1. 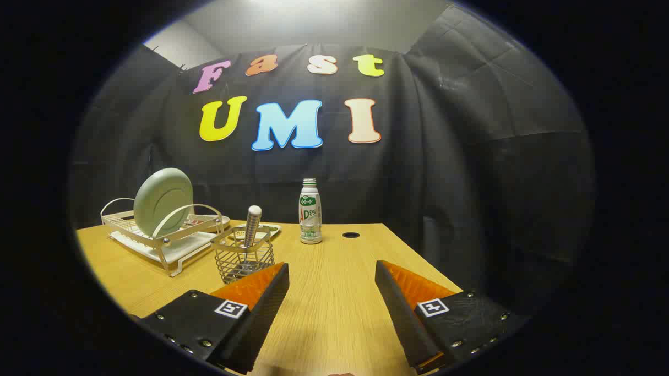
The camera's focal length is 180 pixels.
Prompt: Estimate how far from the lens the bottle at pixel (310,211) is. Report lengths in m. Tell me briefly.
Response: Maybe 0.466 meters.

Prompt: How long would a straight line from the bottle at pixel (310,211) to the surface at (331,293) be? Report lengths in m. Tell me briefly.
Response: Approximately 0.268 meters.

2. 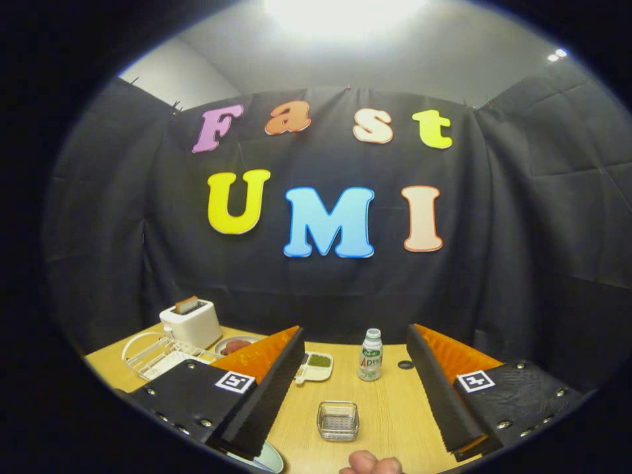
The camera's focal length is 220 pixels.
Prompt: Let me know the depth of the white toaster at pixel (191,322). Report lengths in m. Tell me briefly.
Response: About 0.546 meters from the camera.

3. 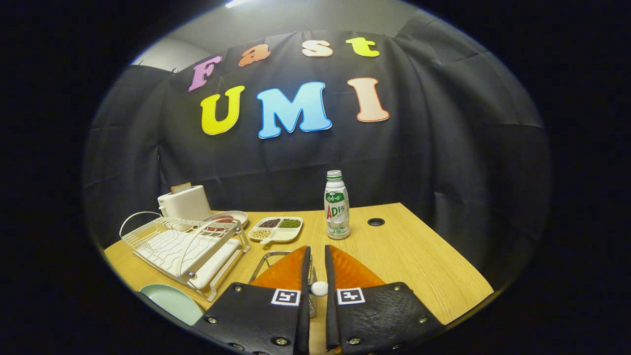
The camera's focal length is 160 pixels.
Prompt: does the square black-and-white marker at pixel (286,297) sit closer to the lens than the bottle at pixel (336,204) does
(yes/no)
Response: yes

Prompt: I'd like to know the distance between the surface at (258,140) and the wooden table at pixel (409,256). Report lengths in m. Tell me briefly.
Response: The distance is about 0.771 meters.

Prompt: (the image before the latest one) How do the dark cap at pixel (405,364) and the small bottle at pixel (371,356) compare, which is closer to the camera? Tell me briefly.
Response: The closer one is the small bottle.

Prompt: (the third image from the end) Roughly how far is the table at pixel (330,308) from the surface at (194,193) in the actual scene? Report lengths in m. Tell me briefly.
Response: Estimated: 0.977 meters.

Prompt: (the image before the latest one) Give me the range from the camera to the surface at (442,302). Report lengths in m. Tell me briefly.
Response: 0.742 meters, roughly.

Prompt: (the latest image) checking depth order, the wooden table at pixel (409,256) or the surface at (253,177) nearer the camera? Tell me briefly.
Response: The wooden table at pixel (409,256) is nearer.

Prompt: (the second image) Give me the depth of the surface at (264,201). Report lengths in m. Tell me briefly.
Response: 0.857 meters.

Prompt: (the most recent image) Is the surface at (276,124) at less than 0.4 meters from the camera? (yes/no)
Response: no

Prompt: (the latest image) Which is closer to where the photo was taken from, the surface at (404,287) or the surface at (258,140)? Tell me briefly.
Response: That would be the surface at (404,287).

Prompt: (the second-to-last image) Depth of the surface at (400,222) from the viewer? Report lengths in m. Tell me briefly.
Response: 0.784 meters.

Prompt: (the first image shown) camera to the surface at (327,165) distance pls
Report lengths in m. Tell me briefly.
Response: The depth is 0.827 meters.

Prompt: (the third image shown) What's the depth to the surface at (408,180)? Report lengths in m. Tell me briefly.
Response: Roughly 0.713 meters.

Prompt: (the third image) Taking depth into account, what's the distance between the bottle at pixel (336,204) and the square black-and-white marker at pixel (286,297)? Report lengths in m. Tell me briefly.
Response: Around 0.326 meters, point to point.

